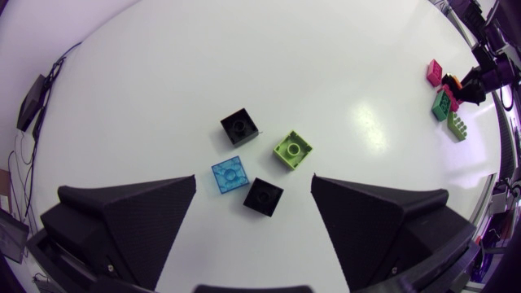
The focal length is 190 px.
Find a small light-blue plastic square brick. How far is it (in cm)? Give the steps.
Location: (230, 174)
Edge pixels: (216, 180), (244, 169)
Span in the image = sqrt((244 - 216)**2 + (180 - 169)**2) = 30 px
Physical span ~ 3.2 cm
Distance from the camera = focal length * physical span / span in the image = 190 * 3.2 / 30 = 20.3 cm
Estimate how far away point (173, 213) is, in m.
0.081
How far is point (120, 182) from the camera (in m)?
0.211
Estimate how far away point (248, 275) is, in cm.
16.9
